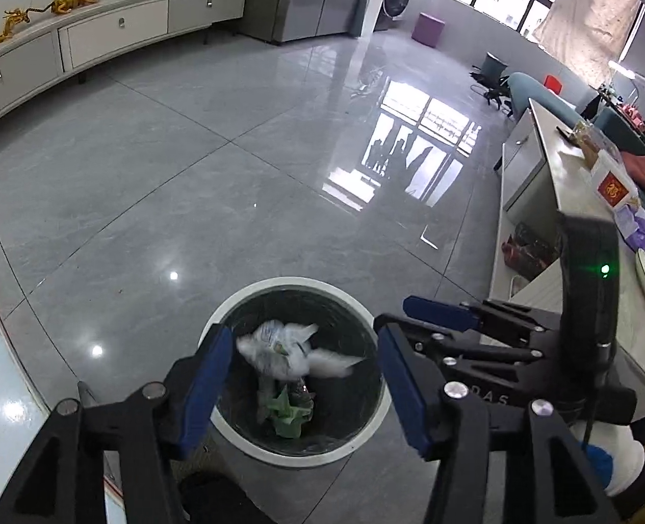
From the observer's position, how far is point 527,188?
77.8 cm

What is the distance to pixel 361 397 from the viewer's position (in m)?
0.43

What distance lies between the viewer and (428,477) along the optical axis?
553 mm

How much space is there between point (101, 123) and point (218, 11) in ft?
3.50

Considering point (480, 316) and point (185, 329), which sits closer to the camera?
point (480, 316)

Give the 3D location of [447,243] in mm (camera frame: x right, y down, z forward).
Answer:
(407, -56, 964)

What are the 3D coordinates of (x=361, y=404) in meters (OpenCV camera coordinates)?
(0.059, 0.208, 0.420)

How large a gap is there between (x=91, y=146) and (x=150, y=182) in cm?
33.7

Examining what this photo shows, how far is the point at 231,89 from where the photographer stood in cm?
117.3

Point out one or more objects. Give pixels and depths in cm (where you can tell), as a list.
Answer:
- green scrap [286, 413]: 47.9 cm
- trash bin [228, 312]: 38.1 cm
- shiny gray tile floor [208, 169]: 87.3 cm
- crumpled white wrapper [291, 349]

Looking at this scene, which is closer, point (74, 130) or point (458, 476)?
point (458, 476)

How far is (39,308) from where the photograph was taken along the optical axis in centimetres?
50.3

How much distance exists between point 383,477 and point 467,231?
838mm

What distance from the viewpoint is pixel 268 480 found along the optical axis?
0.49m

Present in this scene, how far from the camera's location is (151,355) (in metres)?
0.55

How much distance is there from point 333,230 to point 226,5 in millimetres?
1605

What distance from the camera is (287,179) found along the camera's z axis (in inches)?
36.53
